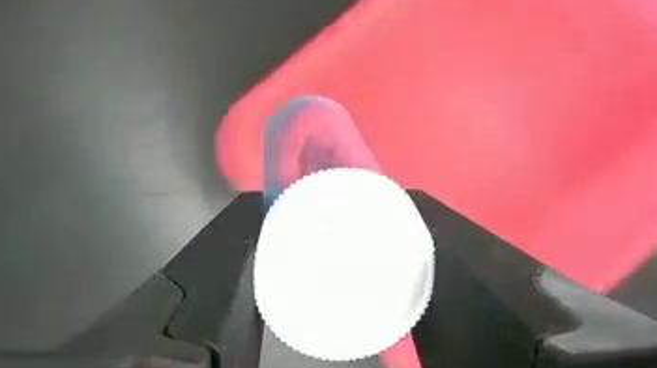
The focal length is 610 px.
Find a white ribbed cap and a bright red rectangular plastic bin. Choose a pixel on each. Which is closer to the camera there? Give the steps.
White ribbed cap: pixel (345, 253), depth ~ 8.2 cm
Bright red rectangular plastic bin: pixel (573, 70), depth ~ 26.2 cm
Comparison: 8.2 < 26.2
Closer to the camera: white ribbed cap
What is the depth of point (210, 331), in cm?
6.2
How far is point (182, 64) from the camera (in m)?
0.273
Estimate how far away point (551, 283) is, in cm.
7.0
